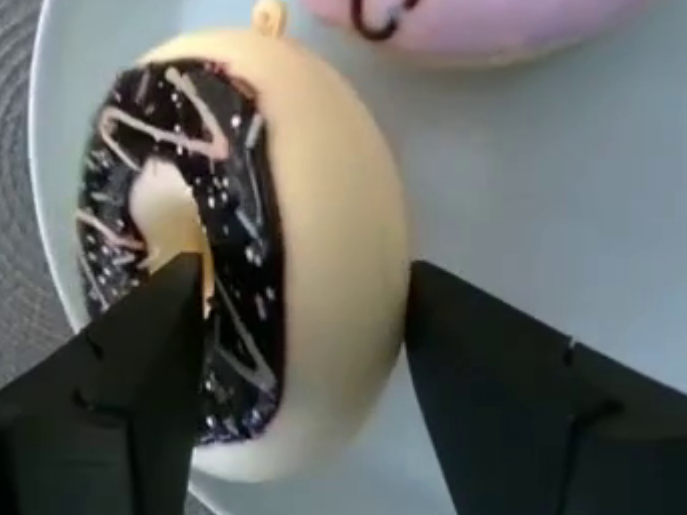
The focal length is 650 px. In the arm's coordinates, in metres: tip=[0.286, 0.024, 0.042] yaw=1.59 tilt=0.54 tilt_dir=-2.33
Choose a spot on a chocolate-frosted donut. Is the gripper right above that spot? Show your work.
Chocolate-frosted donut: pixel (229, 257)
Where the gripper would land: (311, 289)
Offset right in the image ≈ -0.008 m
Offset up in the image ≈ 0.006 m
Image right, in the arm's axes = (cos(yaw), sin(yaw)) = (cos(1.59), sin(1.59)) = (-0.019, 1.000)
Image up, in the arm's axes = (-sin(yaw), cos(yaw)) = (-1.000, -0.019)
Move = offset right × image right + offset up × image up = -0.008 × (-0.019, 1.000) + 0.006 × (-1.000, -0.019) = (-0.006, -0.008) m
Goal = tip + move = (0.286, 0.024) + (-0.006, -0.008) = (0.280, 0.016) m
Distance to move = √((-0.006)² + (-0.008)²) = 0.010 m
Lined up (within 0.02 m)? 0.010 < 0.02, so yes
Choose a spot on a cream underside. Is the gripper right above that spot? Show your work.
Cream underside: pixel (357, 267)
Where the gripper would land: (311, 289)
Offset right in the image ≈ 0.010 m
Offset up in the image ≈ 0.006 m
Image right, in the arm's axes = (cos(yaw), sin(yaw)) = (cos(1.59), sin(1.59)) = (-0.019, 1.000)
Image up, in the arm's axes = (-sin(yaw), cos(yaw)) = (-1.000, -0.019)
Move = offset right × image right + offset up × image up = 0.010 × (-0.019, 1.000) + 0.006 × (-1.000, -0.019) = (-0.006, 0.010) m
Goal = tip + move = (0.286, 0.024) + (-0.006, 0.010) = (0.280, 0.034) m
Distance to move = √((-0.006)² + 0.010²) = 0.012 m
Lined up (within 0.02 m)? 0.012 < 0.02, so yes
